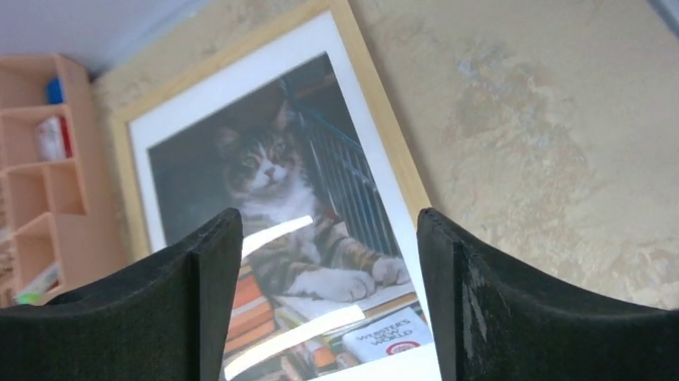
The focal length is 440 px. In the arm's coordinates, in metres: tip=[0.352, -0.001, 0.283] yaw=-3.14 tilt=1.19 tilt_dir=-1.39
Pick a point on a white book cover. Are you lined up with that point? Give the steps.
White book cover: pixel (389, 331)
Where the gripper would land if lowered straight down: (453, 260)
Offset right in the image ≈ -0.060 m
Offset up in the image ≈ -0.062 m
Image right, in the arm's axes = (cos(yaw), sin(yaw)) = (cos(-3.14), sin(-3.14)) = (-1.000, -0.002)
Image up, in the arm's axes = (-sin(yaw), cos(yaw)) = (0.002, -1.000)
Move = offset right × image right + offset up × image up = -0.060 × (-1.000, -0.002) + (-0.062) × (0.002, -1.000) = (0.060, 0.062) m
New position = tip + move = (0.352, -0.001) + (0.060, 0.062) = (0.412, 0.061) m
Length of the move = √(0.060² + 0.062²) = 0.086 m
Lined up (within 0.02 m)? 0.086 ≥ 0.02, so no
